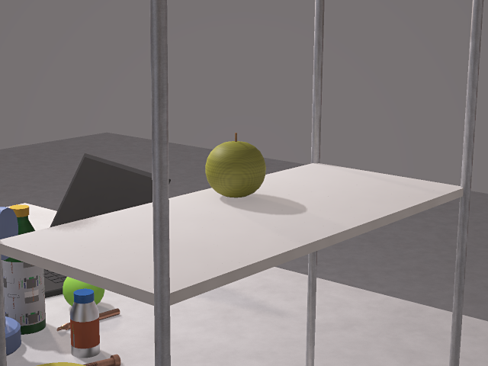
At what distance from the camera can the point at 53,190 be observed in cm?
546.0

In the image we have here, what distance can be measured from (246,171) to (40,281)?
58.1 cm

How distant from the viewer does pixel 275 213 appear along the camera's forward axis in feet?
3.009

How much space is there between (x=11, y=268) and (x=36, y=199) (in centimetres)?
394.4

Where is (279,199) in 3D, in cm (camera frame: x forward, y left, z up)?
(98.0, -4.0, -1.8)

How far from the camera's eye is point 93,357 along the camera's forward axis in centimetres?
131.4

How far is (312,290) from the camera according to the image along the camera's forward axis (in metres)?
1.222

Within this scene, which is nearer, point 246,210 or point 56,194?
point 246,210

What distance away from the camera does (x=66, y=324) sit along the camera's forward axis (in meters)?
1.418

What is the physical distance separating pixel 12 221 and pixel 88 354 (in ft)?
0.751

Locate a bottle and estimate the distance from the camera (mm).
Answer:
(85, 325), 1302 mm

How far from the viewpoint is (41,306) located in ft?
4.630

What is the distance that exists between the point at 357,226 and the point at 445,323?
0.657 metres

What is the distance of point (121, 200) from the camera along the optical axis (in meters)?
1.761

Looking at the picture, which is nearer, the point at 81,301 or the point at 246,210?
the point at 246,210

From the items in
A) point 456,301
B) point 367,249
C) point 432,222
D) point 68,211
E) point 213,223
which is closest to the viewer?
point 213,223

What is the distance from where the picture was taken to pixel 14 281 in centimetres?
138.0

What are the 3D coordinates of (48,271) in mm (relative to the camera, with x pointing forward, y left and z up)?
(1669, 373, -169)
